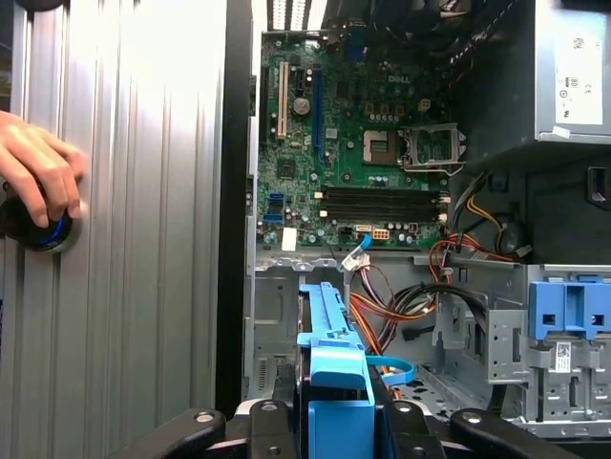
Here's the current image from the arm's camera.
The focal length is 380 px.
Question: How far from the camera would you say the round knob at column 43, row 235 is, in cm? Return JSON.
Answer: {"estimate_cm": 39.7}

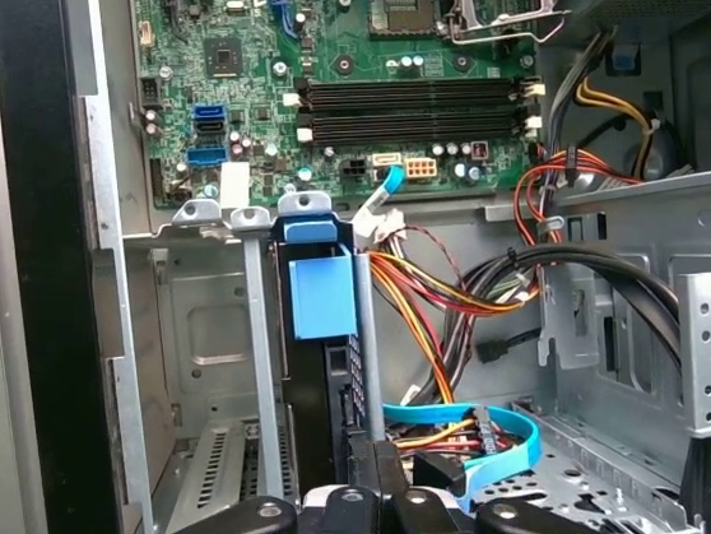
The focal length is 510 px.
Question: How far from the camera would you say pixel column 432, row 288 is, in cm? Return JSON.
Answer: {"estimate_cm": 26.7}

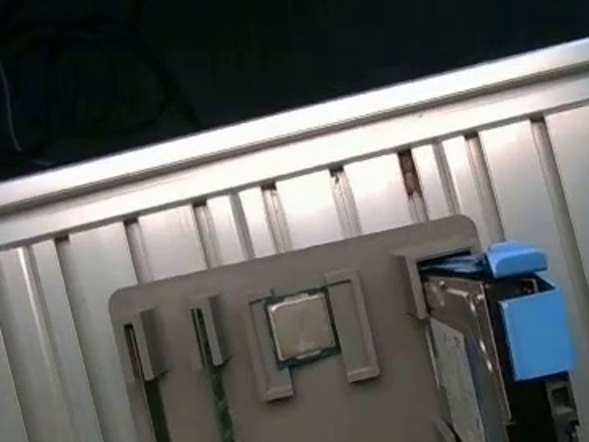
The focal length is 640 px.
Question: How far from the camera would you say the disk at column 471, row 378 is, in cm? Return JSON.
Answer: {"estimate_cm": 24.0}

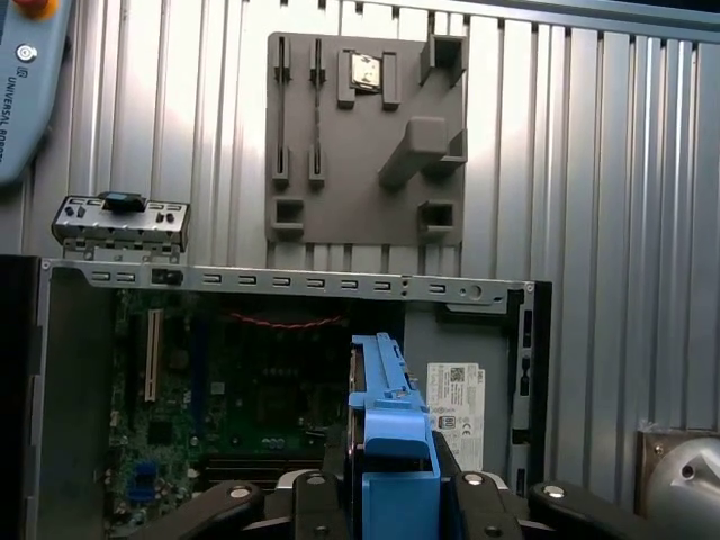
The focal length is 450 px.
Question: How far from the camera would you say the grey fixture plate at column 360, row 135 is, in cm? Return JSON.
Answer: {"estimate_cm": 46.2}

